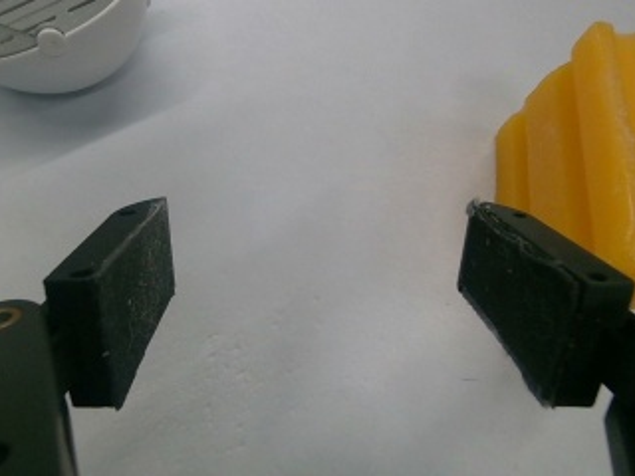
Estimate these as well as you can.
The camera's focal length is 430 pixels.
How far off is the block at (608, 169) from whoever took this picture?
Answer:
~14.4 centimetres
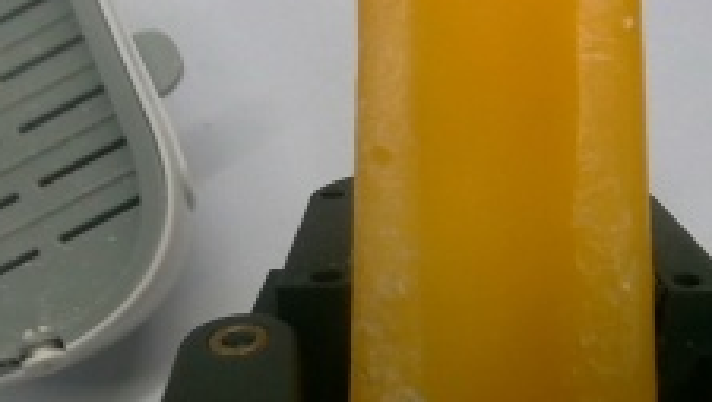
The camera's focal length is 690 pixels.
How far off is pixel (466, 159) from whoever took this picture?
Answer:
~7.4 centimetres
